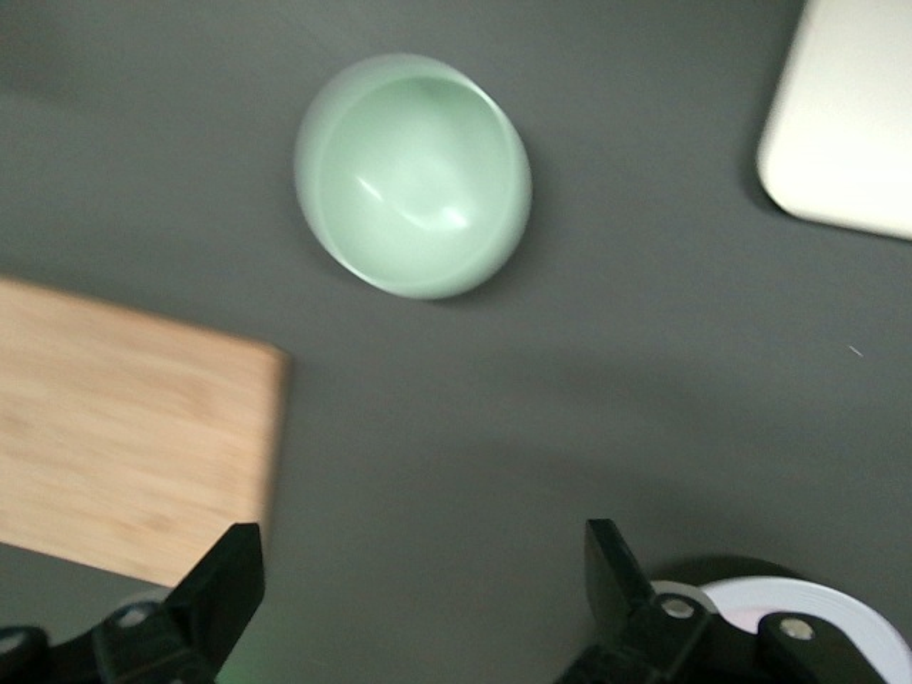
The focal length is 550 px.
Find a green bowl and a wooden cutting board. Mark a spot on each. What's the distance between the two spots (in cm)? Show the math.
Green bowl: pixel (413, 181), depth ≈ 37.7 cm
Wooden cutting board: pixel (140, 416), depth ≈ 44.3 cm
Offset across the image ≈ 28.3 cm
Depth offset = 44.3 - 37.7 = 6.6 cm
Distance = √(offset across the image² + depth offset²) = √(28.3² + 6.6²) = 29.1 cm
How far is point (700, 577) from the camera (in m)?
0.440
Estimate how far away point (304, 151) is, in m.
0.389
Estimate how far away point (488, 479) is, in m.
0.438
